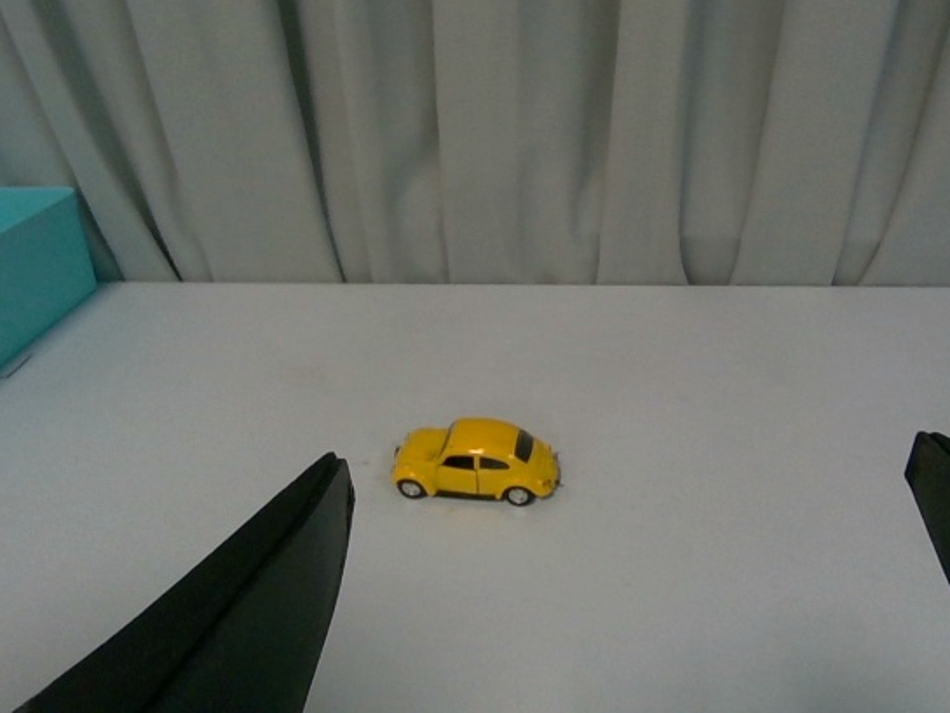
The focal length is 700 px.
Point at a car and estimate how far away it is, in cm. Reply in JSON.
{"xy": [476, 459], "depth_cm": 41.4}
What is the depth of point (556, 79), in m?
0.550
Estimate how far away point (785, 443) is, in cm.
48.4
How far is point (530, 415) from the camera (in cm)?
51.0
